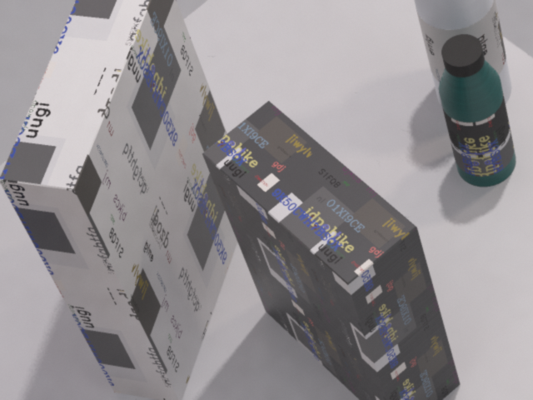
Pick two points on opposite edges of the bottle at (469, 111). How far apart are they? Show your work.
Physical span ≈ 4.5 cm
Opposite edges: (445, 117), (504, 103)
Span in the image = √((504 − 445)² + (117 − 103)²) = 61 px
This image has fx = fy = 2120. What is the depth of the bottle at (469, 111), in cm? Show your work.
Depth = focal length × physical span / span in the image = 2120 × 4.5 / 61 = 156.4 cm
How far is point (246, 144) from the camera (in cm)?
144.6
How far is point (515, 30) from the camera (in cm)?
284.2
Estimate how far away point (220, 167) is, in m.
1.440
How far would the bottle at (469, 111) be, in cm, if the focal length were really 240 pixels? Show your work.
Depth = focal length × physical span / span in the image = 240 × 4.5 / 61 = 17.7 cm
